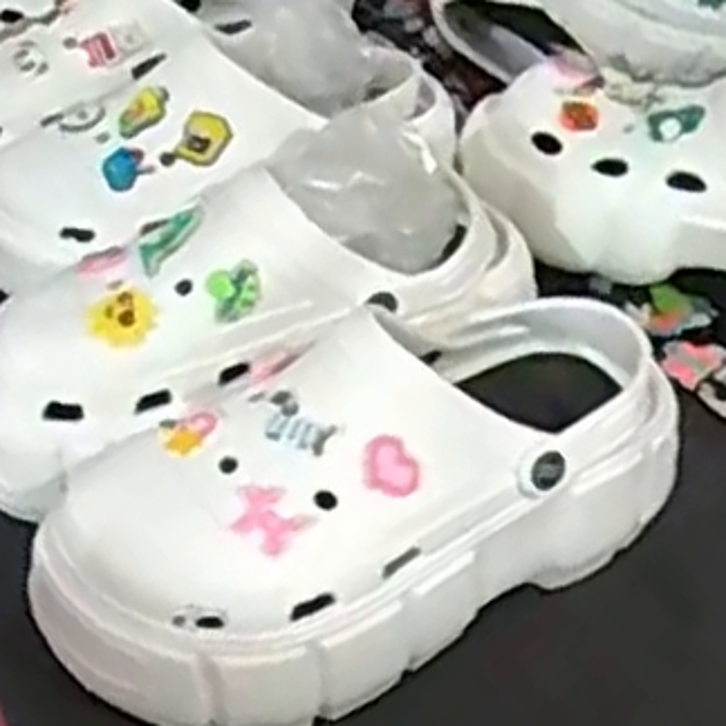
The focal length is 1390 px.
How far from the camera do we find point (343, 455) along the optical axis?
1.650 ft

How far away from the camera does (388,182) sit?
1.942ft

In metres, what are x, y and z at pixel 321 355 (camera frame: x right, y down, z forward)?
(-0.016, -0.003, 0.520)

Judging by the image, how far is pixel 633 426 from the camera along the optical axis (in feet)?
1.797

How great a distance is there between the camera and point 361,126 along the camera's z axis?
1.936ft

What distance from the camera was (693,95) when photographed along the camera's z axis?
2.337ft

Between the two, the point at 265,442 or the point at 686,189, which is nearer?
the point at 265,442

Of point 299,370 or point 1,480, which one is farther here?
point 1,480

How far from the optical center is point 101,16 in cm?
75.1

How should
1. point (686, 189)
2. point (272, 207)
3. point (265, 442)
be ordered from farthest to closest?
point (686, 189) > point (272, 207) > point (265, 442)

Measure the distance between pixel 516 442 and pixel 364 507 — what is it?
2.58 inches

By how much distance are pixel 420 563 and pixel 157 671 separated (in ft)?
0.337

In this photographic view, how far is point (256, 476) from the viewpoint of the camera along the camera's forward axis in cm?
50.5

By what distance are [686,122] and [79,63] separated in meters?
0.320

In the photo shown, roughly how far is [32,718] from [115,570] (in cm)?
103.6

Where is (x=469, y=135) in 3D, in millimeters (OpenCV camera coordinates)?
(58, -124, 762)

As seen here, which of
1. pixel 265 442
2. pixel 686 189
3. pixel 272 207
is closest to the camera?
pixel 265 442

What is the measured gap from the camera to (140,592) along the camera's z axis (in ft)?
1.616

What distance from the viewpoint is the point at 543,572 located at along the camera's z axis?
0.568 metres

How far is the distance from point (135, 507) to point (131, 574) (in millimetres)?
24

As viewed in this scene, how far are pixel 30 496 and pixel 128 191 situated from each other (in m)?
0.173

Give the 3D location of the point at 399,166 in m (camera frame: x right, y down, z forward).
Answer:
(0.016, -0.083, 0.592)
